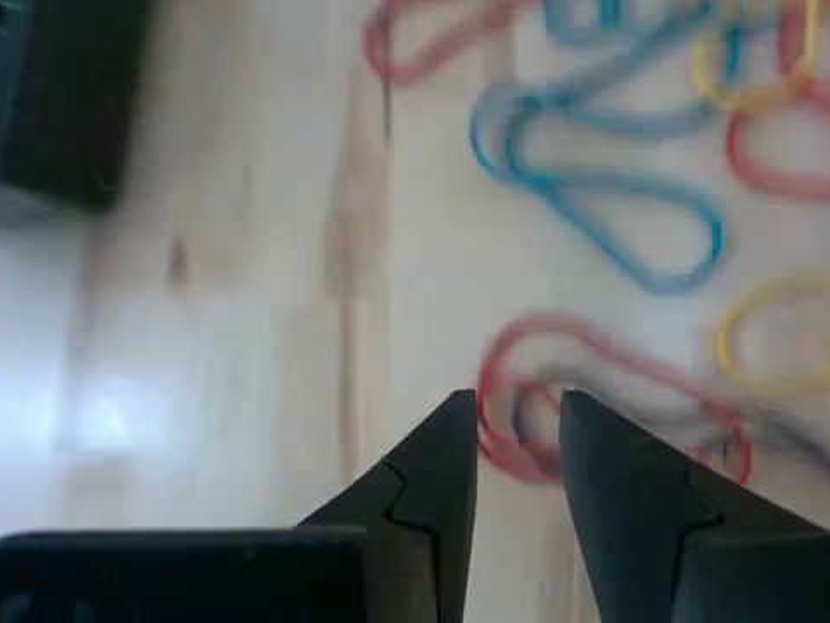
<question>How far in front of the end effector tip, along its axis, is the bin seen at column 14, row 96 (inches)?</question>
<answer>about 3.3 inches</answer>
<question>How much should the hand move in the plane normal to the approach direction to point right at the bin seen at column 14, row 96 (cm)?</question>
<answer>left: 14.9 centimetres / up: 6.1 centimetres</answer>
